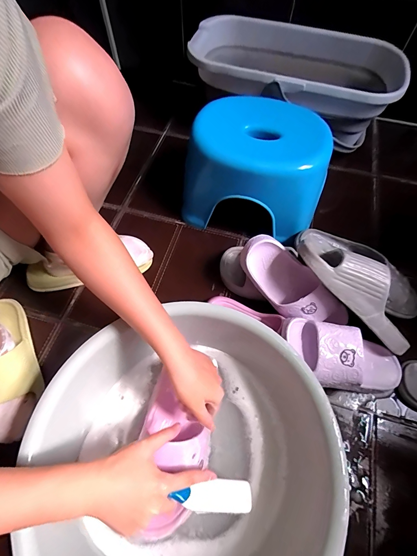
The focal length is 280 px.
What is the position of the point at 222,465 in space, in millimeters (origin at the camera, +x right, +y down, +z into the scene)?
(23, 296, 446)

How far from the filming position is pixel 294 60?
0.819 meters

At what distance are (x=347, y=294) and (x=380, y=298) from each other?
5.6 cm

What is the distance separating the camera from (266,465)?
0.426 metres

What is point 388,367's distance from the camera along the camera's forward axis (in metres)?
0.507

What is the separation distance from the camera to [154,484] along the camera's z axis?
1.084 feet

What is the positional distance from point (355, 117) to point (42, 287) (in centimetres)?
82.5

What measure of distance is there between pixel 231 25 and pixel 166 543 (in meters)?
1.099

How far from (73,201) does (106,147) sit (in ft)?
0.233

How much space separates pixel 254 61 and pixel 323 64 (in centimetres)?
19.3

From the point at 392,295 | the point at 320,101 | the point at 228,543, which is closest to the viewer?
the point at 228,543

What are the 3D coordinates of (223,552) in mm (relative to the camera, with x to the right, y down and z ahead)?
(21, 379, 390)

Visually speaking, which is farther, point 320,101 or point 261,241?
point 320,101

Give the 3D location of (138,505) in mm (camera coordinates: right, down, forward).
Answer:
(-78, 255, 316)

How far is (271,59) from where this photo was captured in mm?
831

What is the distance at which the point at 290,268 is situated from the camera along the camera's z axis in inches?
21.04

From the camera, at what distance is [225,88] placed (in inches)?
28.07

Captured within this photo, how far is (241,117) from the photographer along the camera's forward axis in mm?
585

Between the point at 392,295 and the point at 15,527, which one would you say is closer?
the point at 15,527

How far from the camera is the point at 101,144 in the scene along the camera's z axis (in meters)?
0.309

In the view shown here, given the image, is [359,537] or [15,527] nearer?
[15,527]

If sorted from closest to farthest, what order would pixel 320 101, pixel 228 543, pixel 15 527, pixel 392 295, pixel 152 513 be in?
pixel 15 527
pixel 152 513
pixel 228 543
pixel 392 295
pixel 320 101

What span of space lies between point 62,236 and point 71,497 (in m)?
0.278
